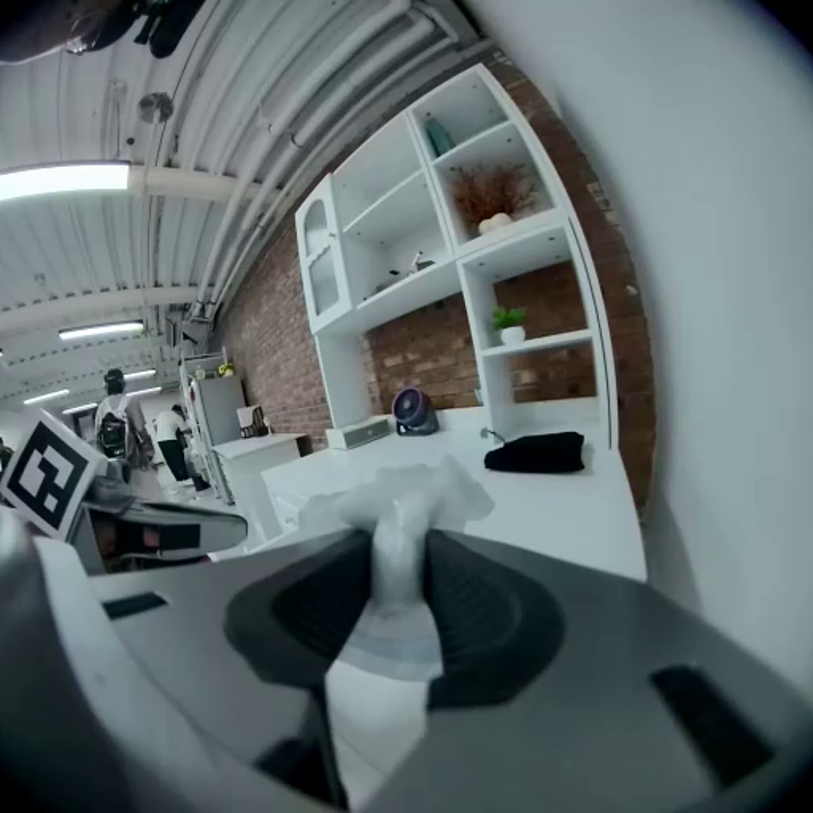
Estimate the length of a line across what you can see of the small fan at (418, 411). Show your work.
True size ~ 16.6 cm
Opposite edges: (393, 411), (434, 411)
Size in the image = 434 - 393 = 41 px
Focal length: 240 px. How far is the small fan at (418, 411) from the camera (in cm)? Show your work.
Distance = focal length * true size / size in the image = 240 * 16.6 / 41 = 97.2 cm
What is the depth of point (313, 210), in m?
0.866
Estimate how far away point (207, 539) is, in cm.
14.5
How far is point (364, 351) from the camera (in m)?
1.269
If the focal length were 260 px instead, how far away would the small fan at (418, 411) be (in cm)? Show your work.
Distance = focal length * true size / size in the image = 260 * 16.6 / 41 = 105.3 cm
